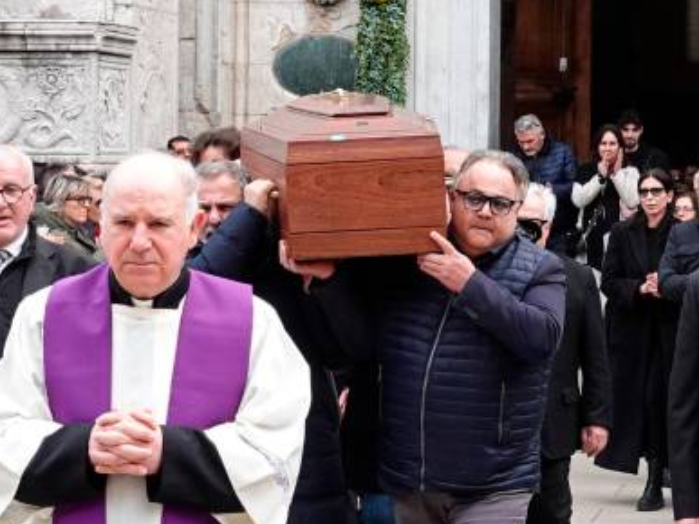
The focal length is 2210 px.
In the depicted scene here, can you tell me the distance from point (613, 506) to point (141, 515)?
25.2 ft

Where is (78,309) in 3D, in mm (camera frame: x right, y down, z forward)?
(-606, 107, 4995)

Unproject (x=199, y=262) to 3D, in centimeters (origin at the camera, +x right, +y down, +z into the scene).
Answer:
(-44, 0, 660)

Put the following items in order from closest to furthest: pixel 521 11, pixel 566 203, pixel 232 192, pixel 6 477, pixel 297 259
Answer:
1. pixel 6 477
2. pixel 297 259
3. pixel 232 192
4. pixel 566 203
5. pixel 521 11

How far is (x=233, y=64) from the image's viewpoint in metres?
16.6

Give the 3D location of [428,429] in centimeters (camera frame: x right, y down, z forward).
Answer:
(24, 51, 670)

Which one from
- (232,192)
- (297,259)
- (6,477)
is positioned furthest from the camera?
(232,192)

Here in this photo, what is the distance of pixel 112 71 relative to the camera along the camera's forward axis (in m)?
15.1

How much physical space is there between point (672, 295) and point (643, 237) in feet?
3.59

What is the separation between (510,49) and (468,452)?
10692 mm

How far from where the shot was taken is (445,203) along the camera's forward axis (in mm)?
6298

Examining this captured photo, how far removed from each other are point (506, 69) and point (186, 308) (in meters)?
12.3

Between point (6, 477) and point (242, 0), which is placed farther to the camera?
point (242, 0)

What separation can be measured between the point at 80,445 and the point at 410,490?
85.3 inches

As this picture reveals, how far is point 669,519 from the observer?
1187 cm

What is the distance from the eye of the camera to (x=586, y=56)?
62.7ft

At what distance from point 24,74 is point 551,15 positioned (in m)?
5.67

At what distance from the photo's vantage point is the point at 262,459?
484cm

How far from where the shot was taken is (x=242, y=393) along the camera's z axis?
4957 mm

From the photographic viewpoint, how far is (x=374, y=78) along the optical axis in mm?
15877

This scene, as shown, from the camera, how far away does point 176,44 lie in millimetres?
16298

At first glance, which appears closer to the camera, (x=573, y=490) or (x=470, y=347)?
(x=470, y=347)
